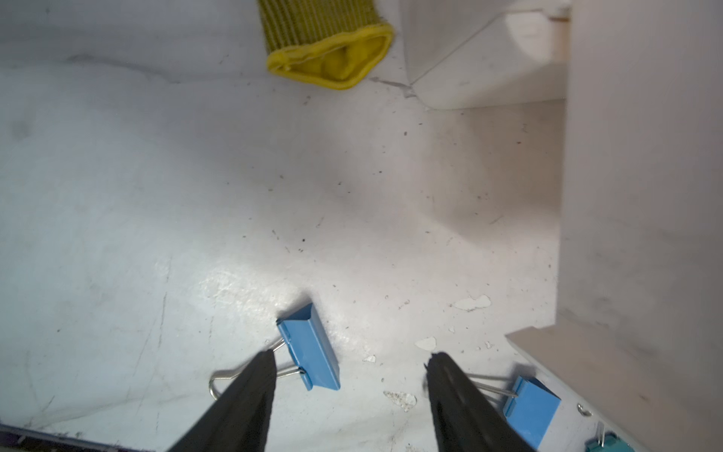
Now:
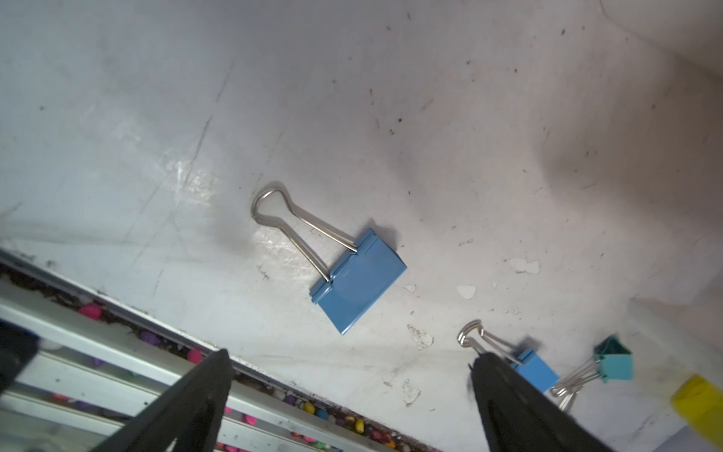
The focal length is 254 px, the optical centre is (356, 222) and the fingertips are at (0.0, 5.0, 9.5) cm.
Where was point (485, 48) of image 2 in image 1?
[348, 169]
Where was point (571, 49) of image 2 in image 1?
[418, 139]
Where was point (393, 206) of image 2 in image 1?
[325, 300]
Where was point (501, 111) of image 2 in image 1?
[384, 201]
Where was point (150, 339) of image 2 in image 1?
out of view
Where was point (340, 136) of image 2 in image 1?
[262, 268]
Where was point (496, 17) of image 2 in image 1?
[348, 148]
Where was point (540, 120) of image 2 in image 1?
[421, 193]
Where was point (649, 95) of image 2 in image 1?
[510, 137]
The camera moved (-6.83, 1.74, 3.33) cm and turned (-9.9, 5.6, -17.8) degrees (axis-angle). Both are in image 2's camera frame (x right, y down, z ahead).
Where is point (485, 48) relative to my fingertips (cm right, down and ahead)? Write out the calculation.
Match in image 1: (348, 169)
Lens distortion: small
With the camera's turn undone = (348, 169) rotated by (9.9, -5.6, 17.8) degrees = (347, 117)
Shift in x = 347 − 485 = -138 px
Pixels from centre = 347 − 356 = -9 px
Depth = (focal length × move right − pixels from centre × move ahead) / shift = (254 × (-6.83) − (-9) × 3.33) / (-138) = (-1734.82 − (-29.97)) / (-138) = -1704.85 / (-138) = 12.4 cm
Right of the camera ≈ 6.4 cm
Down from the camera ≈ -8.0 cm
Offset = (right, down, depth) − fingertips = (6.4, -8.0, 12.4) − (0.0, 5.0, 9.5) = (6.4, -13.0, 2.9) cm
Between the fingers? no
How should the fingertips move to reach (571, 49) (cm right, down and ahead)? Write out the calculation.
Match in image 1: (418, 139)
Lens distortion: small
With the camera's turn undone = (418, 139) rotated by (9.9, -5.6, 17.8) degrees = (426, 111)
Shift in x = 426 − 571 = -145 px
Pixels from centre = 426 − 356 = 70 px
Depth = (focal length × move right − pixels from centre × move ahead) / shift = (254 × (-6.83) − 70 × 3.33) / (-145) = (-1734.82 − 233.1) / (-145) = -1967.92 / (-145) = 13.6 cm
Right of the camera ≈ 11.6 cm
Down from the camera ≈ -8.8 cm
Offset = (right, down, depth) − fingertips = (11.6, -8.8, 13.6) − (0.0, 5.0, 9.5) = (11.6, -13.8, 4.1) cm
Between the fingers? no
